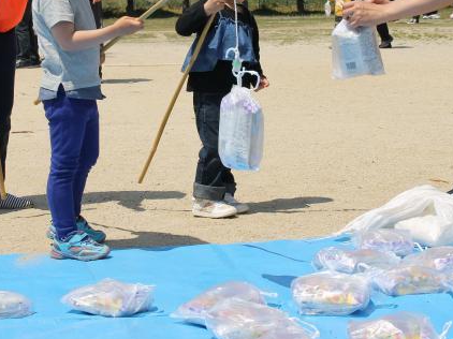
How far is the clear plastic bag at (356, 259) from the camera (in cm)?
409.8
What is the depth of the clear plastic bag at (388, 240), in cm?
436.7
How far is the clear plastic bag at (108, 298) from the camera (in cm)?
360.0
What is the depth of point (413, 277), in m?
3.84
